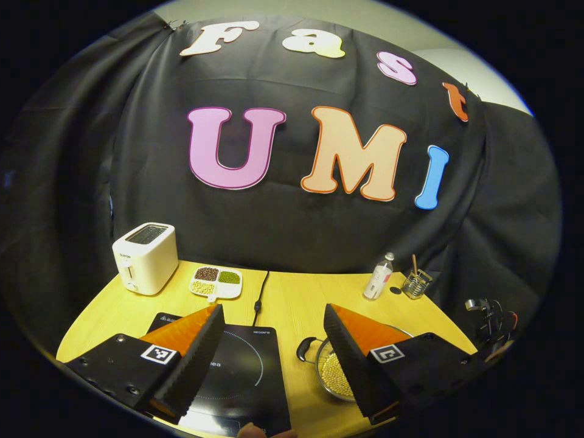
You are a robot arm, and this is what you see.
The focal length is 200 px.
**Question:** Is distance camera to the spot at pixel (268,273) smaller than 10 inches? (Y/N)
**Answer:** N.

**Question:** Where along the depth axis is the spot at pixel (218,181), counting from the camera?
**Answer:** Its depth is about 557 millimetres.

